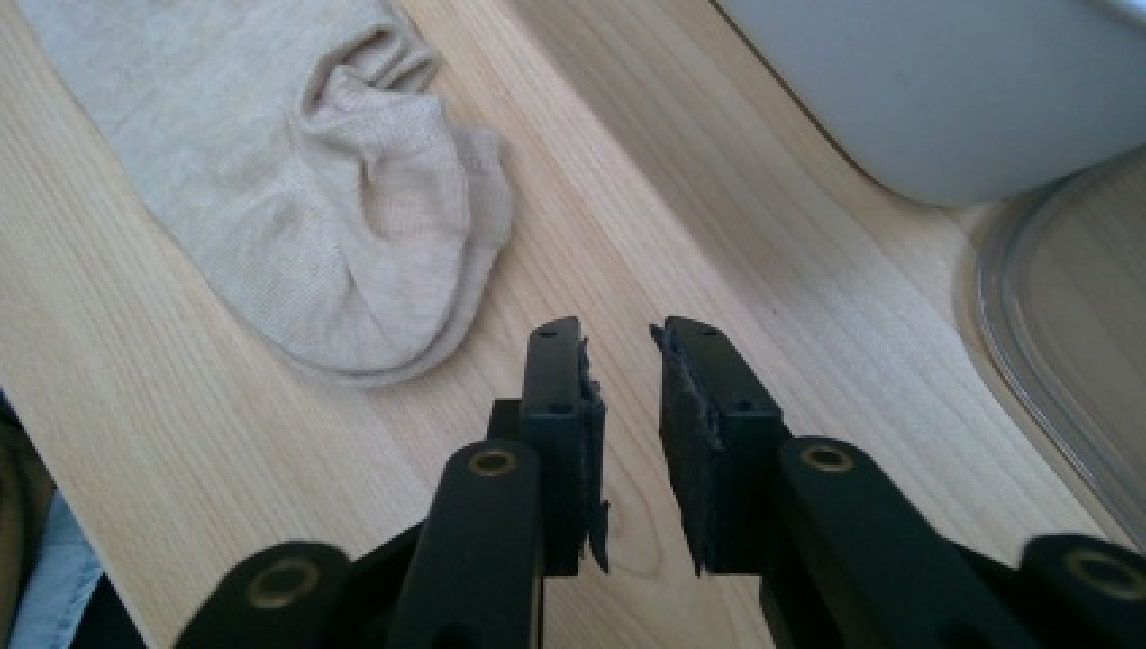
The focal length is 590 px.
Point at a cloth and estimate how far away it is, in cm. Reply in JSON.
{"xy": [328, 198], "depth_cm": 16.2}
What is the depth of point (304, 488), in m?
0.152
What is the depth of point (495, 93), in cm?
16.3
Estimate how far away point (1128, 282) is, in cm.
14.7
